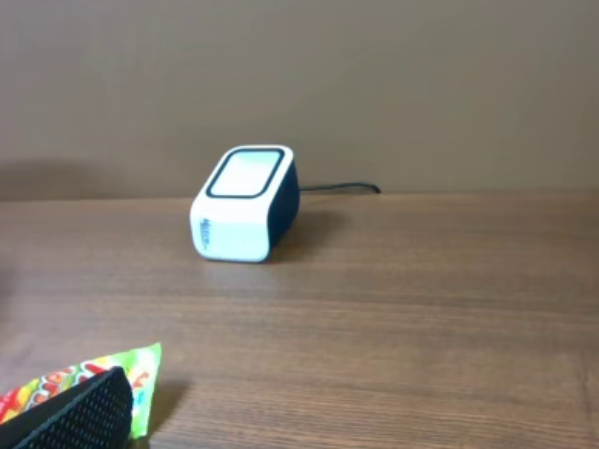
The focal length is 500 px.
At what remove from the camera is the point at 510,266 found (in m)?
0.447

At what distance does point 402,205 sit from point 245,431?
1.148ft

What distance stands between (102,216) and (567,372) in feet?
2.014

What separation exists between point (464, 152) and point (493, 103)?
0.069 metres

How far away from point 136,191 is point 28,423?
0.719 meters

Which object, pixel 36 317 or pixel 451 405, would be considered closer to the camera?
pixel 451 405

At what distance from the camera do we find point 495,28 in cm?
50.9

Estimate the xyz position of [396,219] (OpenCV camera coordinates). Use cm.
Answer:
(11.4, -0.6, 57.0)

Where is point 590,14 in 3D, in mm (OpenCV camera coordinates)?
(301, -218, 473)

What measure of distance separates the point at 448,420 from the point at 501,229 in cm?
26.3

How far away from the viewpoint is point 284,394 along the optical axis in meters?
0.357

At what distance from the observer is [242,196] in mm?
529

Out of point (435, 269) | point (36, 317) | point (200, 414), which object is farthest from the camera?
point (36, 317)

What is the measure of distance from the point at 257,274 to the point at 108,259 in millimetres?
196

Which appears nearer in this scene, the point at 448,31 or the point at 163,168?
the point at 448,31

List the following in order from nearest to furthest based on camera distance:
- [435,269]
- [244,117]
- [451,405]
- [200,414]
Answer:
[451,405], [200,414], [435,269], [244,117]

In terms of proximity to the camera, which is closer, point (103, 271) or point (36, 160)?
point (103, 271)

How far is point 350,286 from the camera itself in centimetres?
46.2

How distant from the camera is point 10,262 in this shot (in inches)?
25.10

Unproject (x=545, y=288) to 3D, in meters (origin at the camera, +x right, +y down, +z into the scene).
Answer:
(0.212, 0.055, 0.406)

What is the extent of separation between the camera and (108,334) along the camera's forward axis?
0.463 m

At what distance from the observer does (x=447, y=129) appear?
1.902 ft

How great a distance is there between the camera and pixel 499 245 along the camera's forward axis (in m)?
0.484
